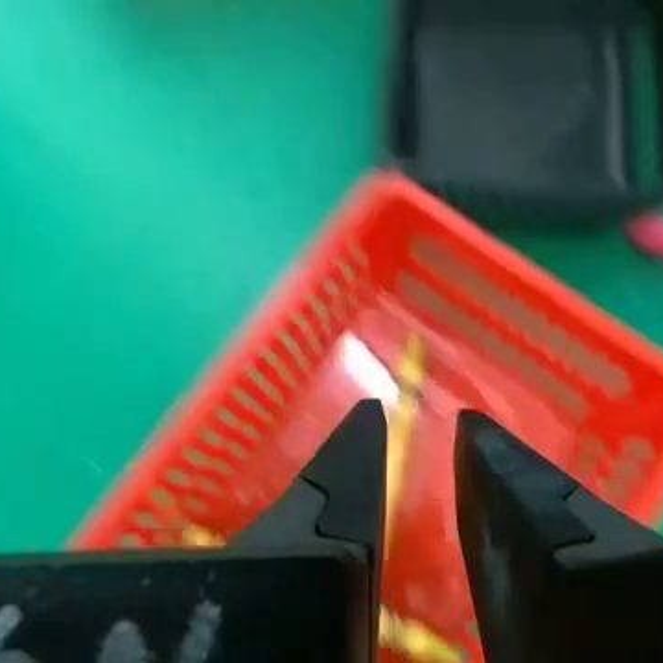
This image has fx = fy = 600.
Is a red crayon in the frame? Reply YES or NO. NO
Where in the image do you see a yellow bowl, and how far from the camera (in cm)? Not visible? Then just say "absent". absent
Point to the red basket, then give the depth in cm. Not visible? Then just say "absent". (562,350), 18.1 cm
